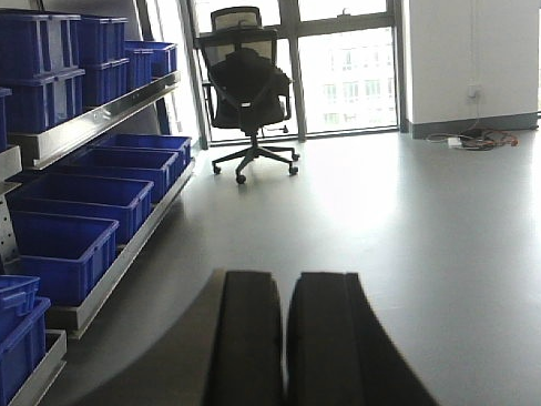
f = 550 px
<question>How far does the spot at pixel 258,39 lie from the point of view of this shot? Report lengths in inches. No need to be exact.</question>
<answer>Roughly 134 in.</answer>
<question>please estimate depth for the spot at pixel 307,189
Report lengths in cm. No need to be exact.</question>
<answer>The spot at pixel 307,189 sits about 332 cm away.</answer>
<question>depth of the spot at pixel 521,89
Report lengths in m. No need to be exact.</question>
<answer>The depth is 4.07 m.</answer>
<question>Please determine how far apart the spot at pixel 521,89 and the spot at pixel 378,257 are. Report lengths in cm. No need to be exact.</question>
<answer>Close to 249 cm.</answer>
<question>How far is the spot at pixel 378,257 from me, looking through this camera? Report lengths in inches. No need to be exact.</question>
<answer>Somewhere near 92 in.</answer>
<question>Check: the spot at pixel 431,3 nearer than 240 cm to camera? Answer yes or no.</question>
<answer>No</answer>
